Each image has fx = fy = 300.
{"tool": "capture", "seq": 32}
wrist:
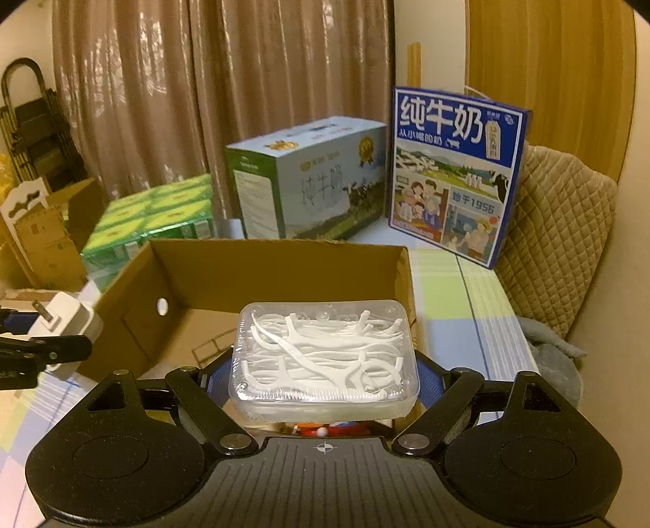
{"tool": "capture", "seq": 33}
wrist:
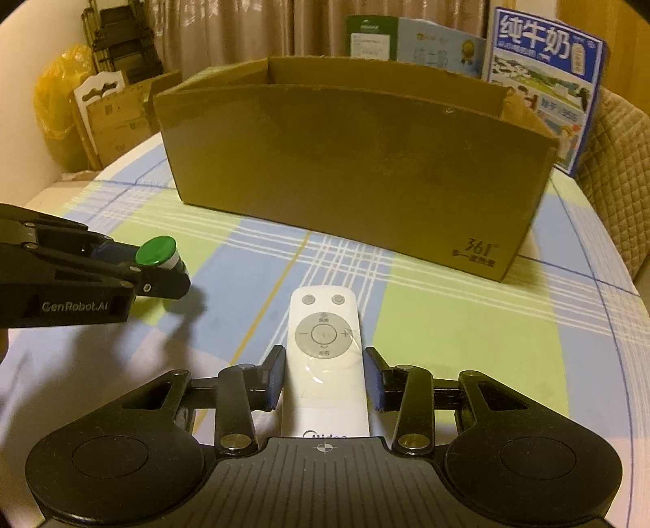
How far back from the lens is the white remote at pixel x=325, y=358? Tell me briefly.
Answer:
Estimated at 13.9 centimeters.
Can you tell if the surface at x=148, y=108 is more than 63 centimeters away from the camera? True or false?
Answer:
true
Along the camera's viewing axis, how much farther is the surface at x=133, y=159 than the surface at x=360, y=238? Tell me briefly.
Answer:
Looks like 16.6 centimeters.
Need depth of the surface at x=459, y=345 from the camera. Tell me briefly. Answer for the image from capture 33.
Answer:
Depth: 18.4 centimeters.
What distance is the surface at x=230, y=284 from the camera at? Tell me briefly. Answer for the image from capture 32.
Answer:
Around 39.0 centimeters.
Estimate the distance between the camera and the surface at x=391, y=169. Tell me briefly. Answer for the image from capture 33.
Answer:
About 19.2 centimeters from the camera.
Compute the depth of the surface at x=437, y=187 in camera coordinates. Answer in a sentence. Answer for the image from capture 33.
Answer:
I'd estimate 18.8 centimeters.
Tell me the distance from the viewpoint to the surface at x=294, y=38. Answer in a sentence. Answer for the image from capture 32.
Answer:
It's about 98.0 centimeters away.
